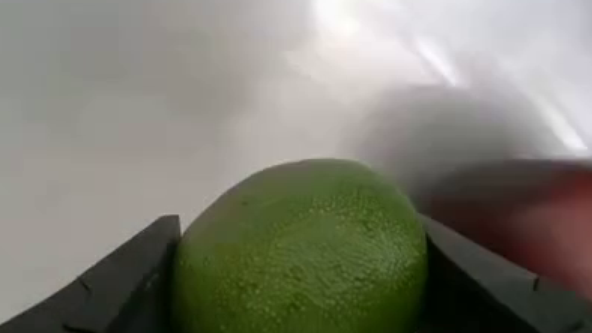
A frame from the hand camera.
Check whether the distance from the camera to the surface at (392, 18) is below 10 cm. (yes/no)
no

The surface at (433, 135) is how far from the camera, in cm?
20.7 cm

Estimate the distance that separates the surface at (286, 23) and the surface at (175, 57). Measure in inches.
1.5 in

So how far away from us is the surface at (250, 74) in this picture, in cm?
17.0 cm

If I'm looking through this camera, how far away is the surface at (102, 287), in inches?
2.8 in

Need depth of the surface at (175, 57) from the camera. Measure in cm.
15.9 cm

